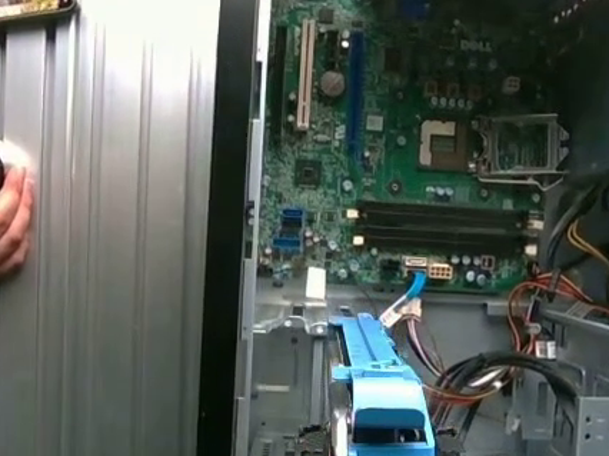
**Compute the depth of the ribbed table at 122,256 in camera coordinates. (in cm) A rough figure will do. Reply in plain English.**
Along the camera's viewing axis, the ribbed table at 122,256 is 48 centimetres out.

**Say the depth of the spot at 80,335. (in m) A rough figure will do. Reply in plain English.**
The spot at 80,335 lies at roughly 0.47 metres from the camera.

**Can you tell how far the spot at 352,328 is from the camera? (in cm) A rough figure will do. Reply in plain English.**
The depth of the spot at 352,328 is 24 centimetres.

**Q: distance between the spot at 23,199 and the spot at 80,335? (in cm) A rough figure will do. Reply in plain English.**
The segment joining the spot at 23,199 and the spot at 80,335 has a length of 12 centimetres.

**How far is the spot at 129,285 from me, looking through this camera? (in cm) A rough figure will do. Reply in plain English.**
From where the picture was taken, the spot at 129,285 is about 47 centimetres away.

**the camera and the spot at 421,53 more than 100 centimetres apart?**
no

